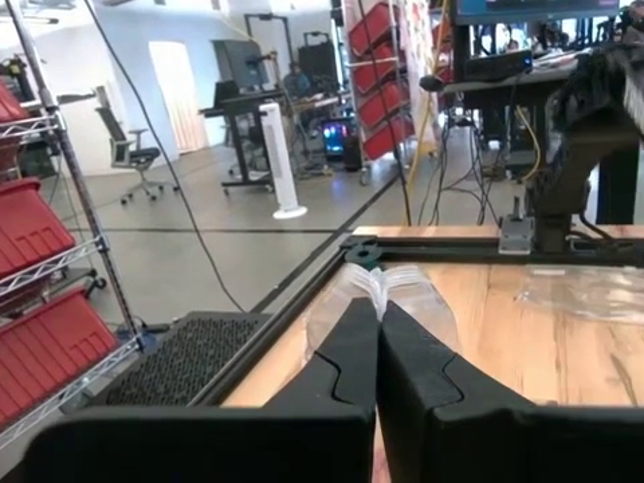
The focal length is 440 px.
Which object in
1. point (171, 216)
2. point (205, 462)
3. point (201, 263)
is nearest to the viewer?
point (205, 462)

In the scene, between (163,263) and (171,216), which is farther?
(171,216)

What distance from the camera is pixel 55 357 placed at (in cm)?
118.0

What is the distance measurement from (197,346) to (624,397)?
763 millimetres

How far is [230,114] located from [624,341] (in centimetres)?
405.5

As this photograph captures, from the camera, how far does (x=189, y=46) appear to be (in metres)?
5.451

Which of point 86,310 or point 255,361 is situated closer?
point 255,361

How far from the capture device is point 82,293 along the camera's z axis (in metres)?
1.336

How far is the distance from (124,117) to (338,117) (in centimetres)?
268.3

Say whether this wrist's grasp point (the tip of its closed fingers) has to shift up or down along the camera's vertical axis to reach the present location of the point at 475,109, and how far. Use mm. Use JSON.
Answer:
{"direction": "up", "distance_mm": 353}

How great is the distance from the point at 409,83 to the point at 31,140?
303.1 cm

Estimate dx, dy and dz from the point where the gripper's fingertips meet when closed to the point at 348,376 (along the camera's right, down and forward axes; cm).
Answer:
(-1.0, 0.0, -4.3)

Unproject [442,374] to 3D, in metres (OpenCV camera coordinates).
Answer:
(0.018, 0.020, 0.066)

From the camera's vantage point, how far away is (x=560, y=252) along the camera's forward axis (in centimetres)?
69.3

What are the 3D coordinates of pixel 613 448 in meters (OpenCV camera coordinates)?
(0.024, 0.017, 0.035)

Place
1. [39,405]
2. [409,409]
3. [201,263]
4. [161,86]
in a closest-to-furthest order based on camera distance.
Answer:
[409,409] → [39,405] → [201,263] → [161,86]

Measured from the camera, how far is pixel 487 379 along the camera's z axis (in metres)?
0.065

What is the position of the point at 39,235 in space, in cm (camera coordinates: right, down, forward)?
(-72.0, -1.5, 112.3)

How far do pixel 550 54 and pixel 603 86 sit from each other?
0.764 metres

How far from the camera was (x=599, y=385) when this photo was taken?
0.441 m

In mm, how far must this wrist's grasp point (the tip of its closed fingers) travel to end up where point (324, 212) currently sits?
3574

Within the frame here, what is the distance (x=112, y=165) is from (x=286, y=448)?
5.914 meters

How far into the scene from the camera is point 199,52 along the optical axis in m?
5.501

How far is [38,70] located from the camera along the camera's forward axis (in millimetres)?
1109

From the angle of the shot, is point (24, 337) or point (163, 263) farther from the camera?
point (163, 263)

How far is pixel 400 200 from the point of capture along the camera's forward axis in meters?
3.567

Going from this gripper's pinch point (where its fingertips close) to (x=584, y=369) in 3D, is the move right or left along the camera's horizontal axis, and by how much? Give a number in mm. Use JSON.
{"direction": "right", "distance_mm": 276}
